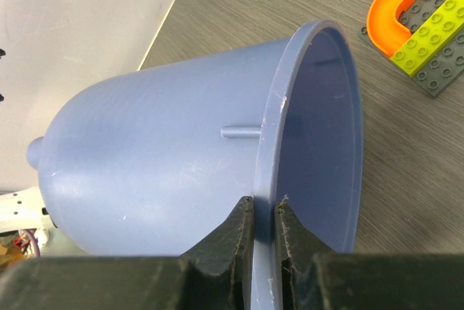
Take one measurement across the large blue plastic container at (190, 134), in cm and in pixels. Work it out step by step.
Real span ≈ 25.5 cm
Edges: (71, 238), (362, 157)
Span in pixels = √((362 - 71)² + (238 - 157)²) = 302 px
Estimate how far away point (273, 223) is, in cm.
13.8
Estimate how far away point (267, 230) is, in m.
0.138
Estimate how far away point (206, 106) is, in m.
0.169
